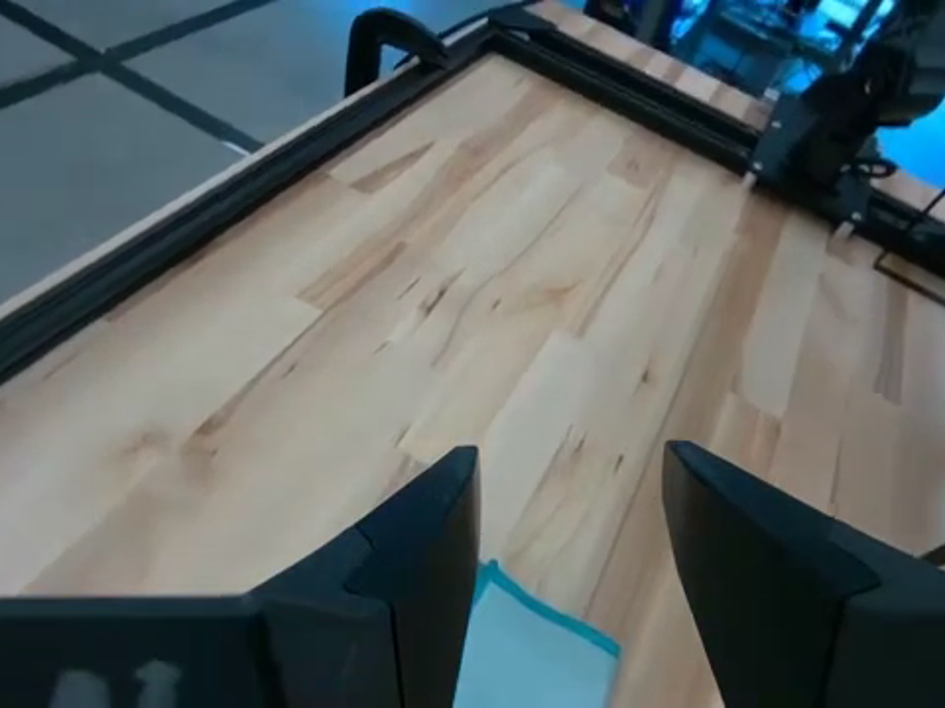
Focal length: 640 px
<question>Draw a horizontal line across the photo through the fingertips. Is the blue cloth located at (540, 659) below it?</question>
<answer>Yes.</answer>
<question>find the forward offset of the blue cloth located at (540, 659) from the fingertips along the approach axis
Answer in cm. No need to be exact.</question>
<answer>About 14 cm.</answer>
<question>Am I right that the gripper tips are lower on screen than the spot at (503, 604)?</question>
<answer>No.</answer>
